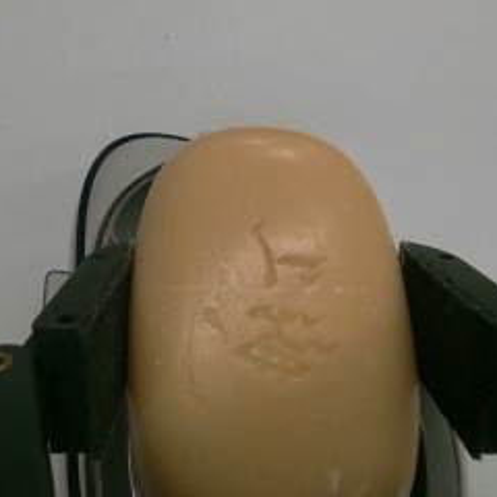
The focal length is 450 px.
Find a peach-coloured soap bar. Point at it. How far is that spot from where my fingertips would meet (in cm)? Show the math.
Where the fingertips would meet: at (258, 278), depth: about 11.4 cm
Peach-coloured soap bar: at (272, 377), depth: about 7.4 cm
Ahead = object depth - fingertip depth = 7.4 - 11.4 = -4.0 cm
Right of the fingertips: about -0.1 cm
Down from the fingertips: about 1.4 cm
Total distance = sqrt(ahead^2 + right^2 + down^2) = sqrt((-4.0)^2 + (-0.1)^2 + 1.4^2) = 4.2 cm
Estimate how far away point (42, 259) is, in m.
0.171
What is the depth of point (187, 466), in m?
0.071
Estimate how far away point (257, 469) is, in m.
0.070
